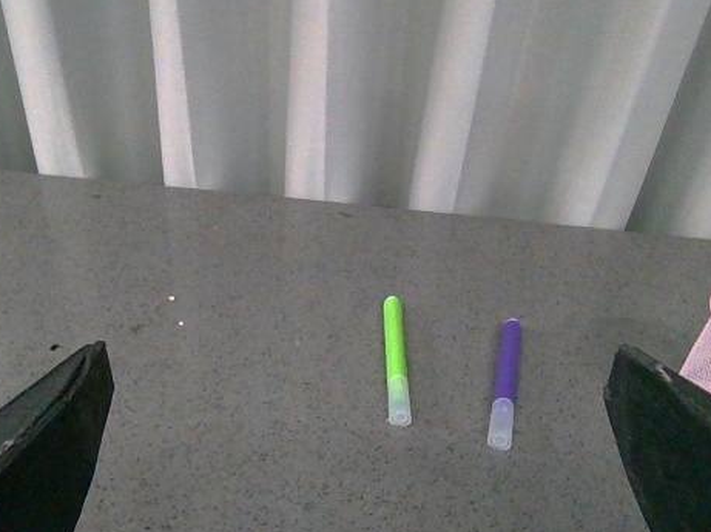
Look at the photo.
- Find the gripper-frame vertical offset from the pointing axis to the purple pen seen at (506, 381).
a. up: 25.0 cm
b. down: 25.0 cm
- b
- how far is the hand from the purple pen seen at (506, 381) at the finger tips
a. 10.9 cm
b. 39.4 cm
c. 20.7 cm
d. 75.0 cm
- b
